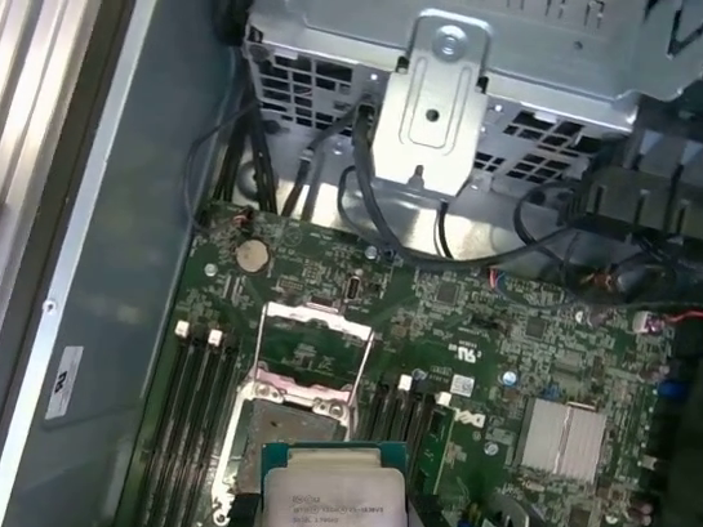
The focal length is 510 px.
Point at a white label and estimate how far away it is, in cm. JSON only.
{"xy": [72, 353], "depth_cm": 20.8}
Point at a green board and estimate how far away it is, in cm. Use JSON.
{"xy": [445, 327], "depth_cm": 31.6}
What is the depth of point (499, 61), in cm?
24.4
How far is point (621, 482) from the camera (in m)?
0.31
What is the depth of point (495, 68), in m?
0.24
